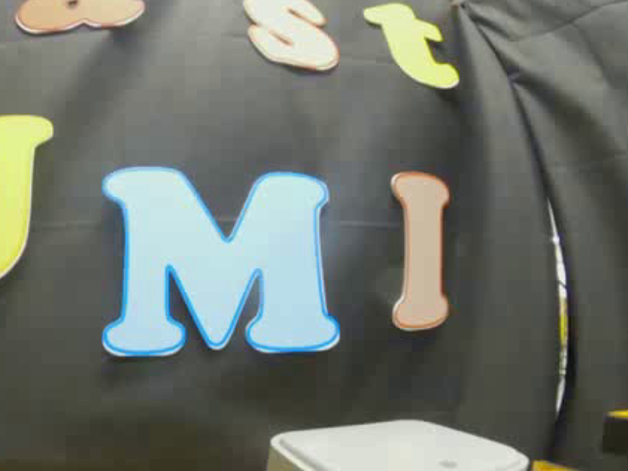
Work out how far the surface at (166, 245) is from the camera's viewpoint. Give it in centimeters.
~69.1 cm
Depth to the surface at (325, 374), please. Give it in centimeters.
~75.4 cm
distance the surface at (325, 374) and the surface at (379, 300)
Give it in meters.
~0.171 m
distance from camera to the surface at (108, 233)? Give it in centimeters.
~69.3 cm
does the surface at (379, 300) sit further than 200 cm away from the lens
no
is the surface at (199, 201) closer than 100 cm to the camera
yes
